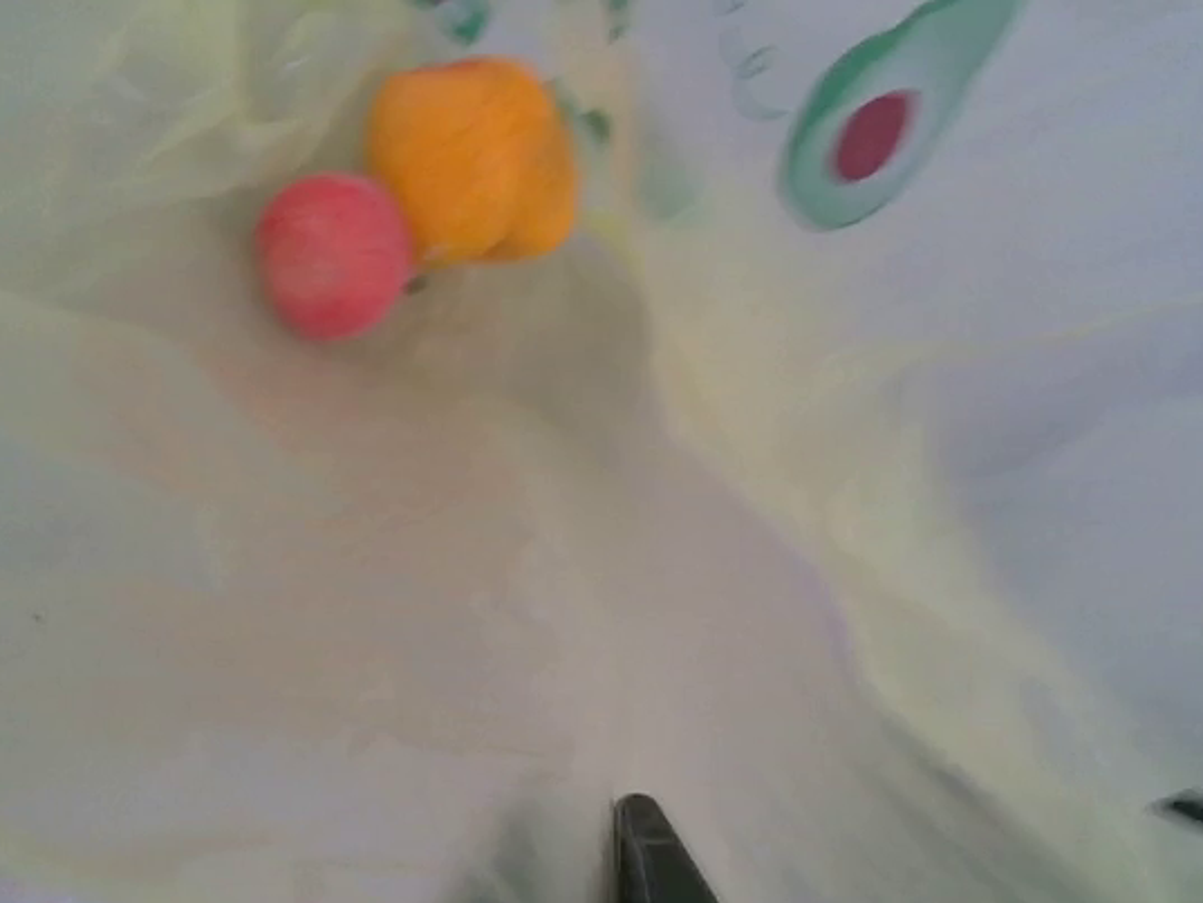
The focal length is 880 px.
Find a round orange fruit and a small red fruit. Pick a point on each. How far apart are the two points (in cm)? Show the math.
Round orange fruit: at (473, 157), depth: about 25.0 cm
Small red fruit: at (332, 252), depth: about 22.8 cm
Gap in the image plane: about 4.8 cm
Depth gap = 25.0 - 22.8 = 2.2 cm
Total distance = sqrt(gap in the image plane^2 + depth gap^2) = sqrt(4.8^2 + 2.2^2) = 5.3 cm
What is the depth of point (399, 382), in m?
0.269
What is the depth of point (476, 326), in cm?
29.5
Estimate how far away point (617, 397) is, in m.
0.329
